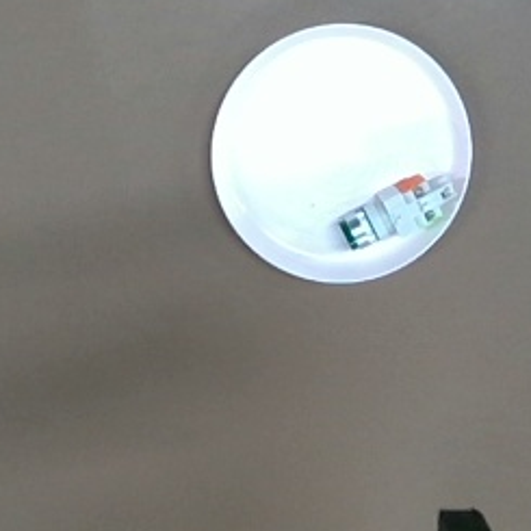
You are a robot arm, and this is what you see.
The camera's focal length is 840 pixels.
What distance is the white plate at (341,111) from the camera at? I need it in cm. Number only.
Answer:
60.2
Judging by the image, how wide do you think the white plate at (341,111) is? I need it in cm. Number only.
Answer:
18.4
